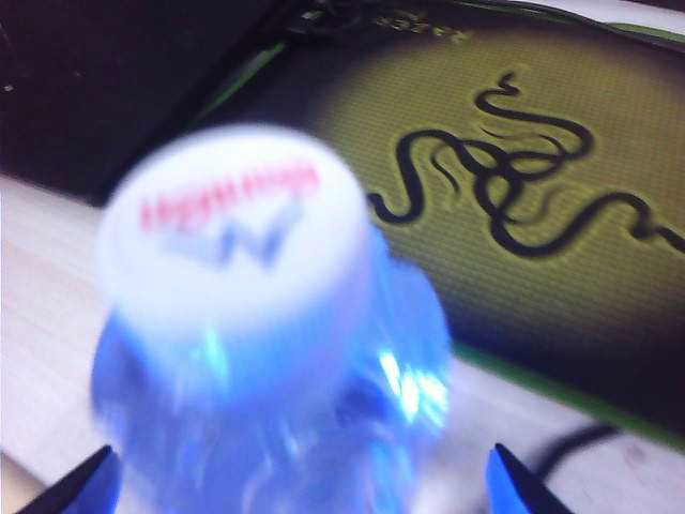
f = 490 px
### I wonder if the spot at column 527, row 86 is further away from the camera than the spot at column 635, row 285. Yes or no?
yes

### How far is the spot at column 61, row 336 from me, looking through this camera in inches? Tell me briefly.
9.8 inches from the camera.

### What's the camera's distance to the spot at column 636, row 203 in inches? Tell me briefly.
That's 8.0 inches.

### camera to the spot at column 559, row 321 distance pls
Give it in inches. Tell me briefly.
Estimated at 6.8 inches.

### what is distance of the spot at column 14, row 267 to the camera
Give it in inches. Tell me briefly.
Roughly 10.7 inches.

